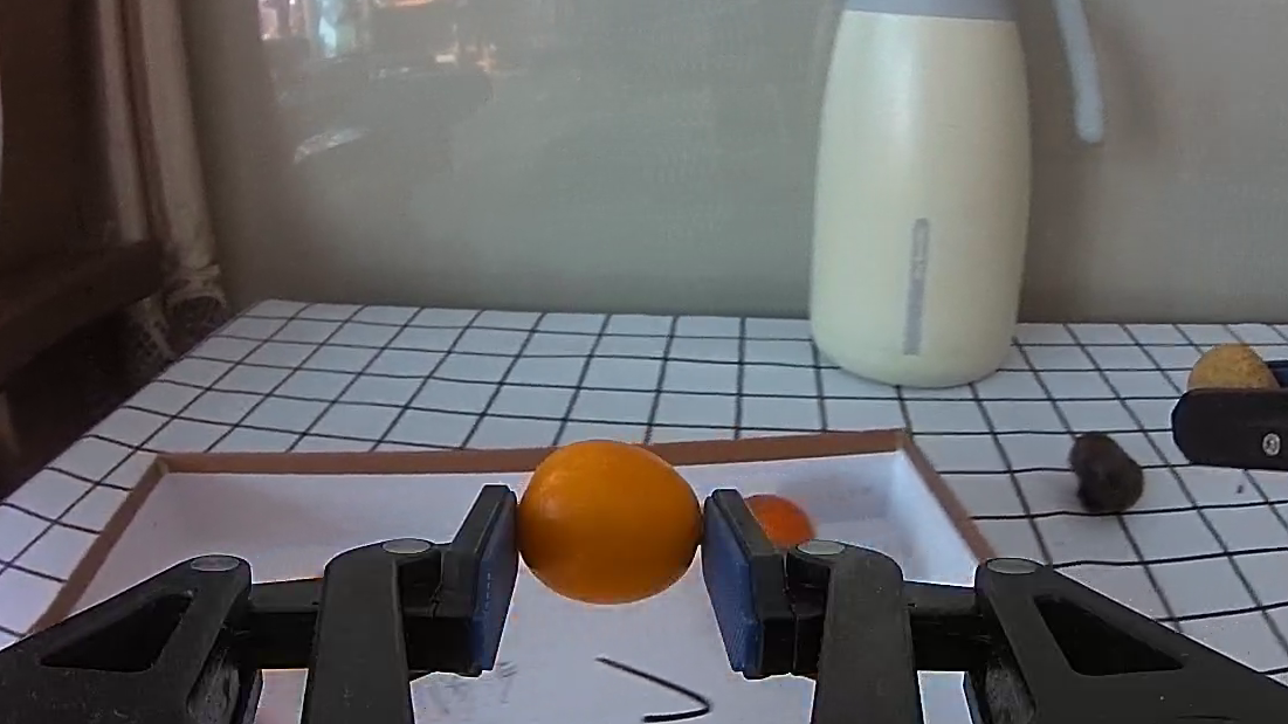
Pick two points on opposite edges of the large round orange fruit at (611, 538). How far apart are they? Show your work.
Actual span ≈ 2.8 cm
Opposite edges: (611, 441), (611, 605)
Span in the image = 605 - 441 = 164 px
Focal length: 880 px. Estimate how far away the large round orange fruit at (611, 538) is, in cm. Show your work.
Depth = focal length · actual span / span in the image = 880 · 2.8 / 164 = 15.0 cm
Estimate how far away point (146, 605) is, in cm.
8.2
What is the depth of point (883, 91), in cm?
45.8
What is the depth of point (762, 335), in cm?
58.5
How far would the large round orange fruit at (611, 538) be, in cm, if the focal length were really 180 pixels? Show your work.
Depth = focal length · actual span / span in the image = 180 · 2.8 / 164 = 3.1 cm
